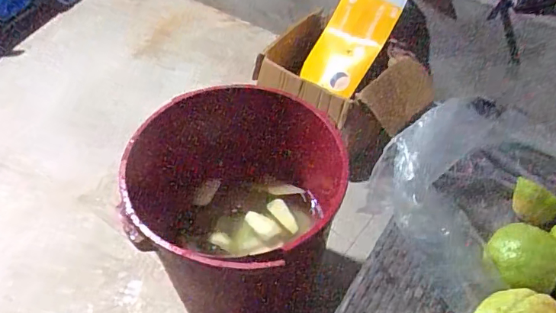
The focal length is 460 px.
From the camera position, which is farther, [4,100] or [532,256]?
[4,100]

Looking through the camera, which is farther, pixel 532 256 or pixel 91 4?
pixel 91 4

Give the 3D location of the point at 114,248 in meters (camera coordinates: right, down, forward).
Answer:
(-0.490, 0.276, 1.395)

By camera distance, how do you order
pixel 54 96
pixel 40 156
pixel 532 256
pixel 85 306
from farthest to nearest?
pixel 54 96, pixel 40 156, pixel 85 306, pixel 532 256

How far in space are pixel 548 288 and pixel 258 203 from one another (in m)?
0.761

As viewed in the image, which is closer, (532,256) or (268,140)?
(532,256)

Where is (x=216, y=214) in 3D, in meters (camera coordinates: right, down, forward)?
(-0.162, 0.151, 1.218)

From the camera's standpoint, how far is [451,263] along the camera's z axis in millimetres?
562

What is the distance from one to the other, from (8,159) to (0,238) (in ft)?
1.312

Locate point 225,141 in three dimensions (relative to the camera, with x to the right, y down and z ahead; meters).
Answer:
(-0.133, -0.038, 1.173)

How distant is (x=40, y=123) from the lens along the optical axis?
6.109ft

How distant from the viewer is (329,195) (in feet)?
3.844

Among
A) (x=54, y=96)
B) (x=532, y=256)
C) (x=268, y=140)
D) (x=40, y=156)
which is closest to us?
(x=532, y=256)

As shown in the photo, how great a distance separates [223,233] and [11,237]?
30.56 inches

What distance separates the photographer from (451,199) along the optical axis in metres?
0.644

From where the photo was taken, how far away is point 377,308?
554mm

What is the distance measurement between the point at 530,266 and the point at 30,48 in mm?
2065

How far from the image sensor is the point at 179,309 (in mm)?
1283

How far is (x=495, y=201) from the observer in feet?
2.099

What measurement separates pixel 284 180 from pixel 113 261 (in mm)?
592

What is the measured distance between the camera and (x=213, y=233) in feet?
3.765

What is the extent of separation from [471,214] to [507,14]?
0.991 m

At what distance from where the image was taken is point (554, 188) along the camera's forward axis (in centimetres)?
65.0
